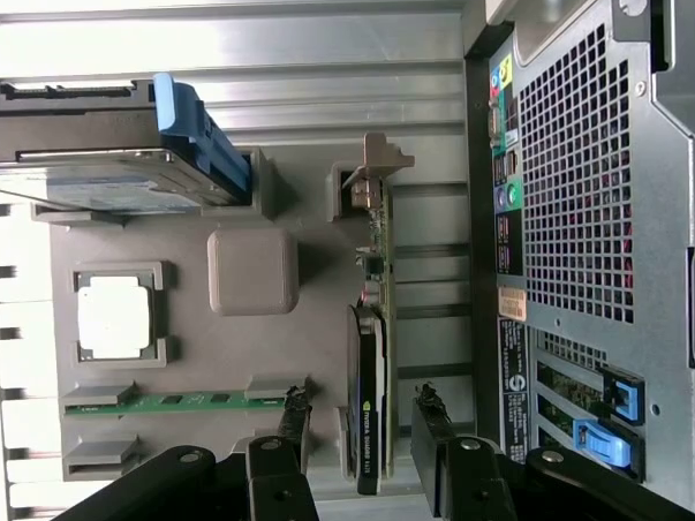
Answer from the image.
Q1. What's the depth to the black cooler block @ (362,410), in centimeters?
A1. Roughly 22 cm from the viewpoint.

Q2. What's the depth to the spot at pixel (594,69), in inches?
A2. 7 in from the camera.

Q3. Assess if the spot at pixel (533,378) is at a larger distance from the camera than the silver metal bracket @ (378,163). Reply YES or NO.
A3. YES

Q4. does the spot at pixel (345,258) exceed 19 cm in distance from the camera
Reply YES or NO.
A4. YES

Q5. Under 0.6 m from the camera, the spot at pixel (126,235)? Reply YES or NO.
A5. YES

